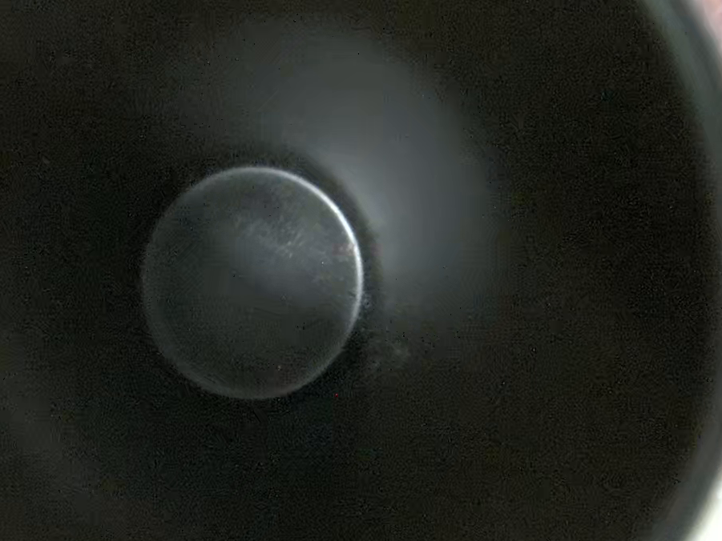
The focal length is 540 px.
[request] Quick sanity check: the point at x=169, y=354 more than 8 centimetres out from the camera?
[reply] yes
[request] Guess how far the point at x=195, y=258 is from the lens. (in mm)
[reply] 135 millimetres
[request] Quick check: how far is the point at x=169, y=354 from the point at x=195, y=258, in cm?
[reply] 2.4 centimetres
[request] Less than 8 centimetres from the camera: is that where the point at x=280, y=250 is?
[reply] no
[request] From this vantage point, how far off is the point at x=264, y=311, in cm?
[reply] 14.0 centimetres
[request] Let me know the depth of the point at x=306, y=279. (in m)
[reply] 0.142 metres
